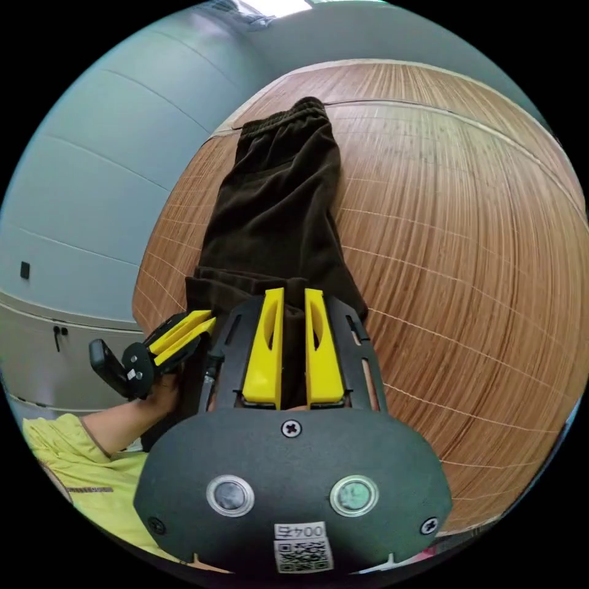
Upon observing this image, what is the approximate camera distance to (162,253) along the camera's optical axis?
1.384 feet

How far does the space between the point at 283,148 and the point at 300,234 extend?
0.541 feet

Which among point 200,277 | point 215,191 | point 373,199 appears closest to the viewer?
point 373,199

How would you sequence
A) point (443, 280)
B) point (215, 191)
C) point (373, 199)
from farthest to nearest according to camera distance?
point (215, 191) → point (373, 199) → point (443, 280)

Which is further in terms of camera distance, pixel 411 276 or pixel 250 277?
pixel 250 277

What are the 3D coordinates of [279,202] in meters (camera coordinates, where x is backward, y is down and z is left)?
(-0.215, -0.133, 0.023)

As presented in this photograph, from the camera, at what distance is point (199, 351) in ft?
0.767

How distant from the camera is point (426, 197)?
15.3 cm

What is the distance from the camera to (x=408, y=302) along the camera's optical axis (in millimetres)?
154

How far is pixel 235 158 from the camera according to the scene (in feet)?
0.874

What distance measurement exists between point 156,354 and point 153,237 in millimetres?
496

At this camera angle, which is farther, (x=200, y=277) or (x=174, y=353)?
(x=200, y=277)

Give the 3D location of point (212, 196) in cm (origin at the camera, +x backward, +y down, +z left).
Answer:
(-35.2, -25.4, 20.7)

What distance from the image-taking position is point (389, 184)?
0.177m

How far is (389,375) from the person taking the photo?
150 mm

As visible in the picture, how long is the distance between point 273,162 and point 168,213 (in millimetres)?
464

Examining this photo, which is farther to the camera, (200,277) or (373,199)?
(200,277)

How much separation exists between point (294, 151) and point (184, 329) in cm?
33.4

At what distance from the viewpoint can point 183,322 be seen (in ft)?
0.796

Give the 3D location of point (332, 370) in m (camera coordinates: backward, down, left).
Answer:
(-0.069, 0.031, -0.016)

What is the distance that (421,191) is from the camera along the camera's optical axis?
0.512ft

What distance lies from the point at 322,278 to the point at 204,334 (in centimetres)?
20.2

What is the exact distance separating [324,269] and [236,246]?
0.162 m
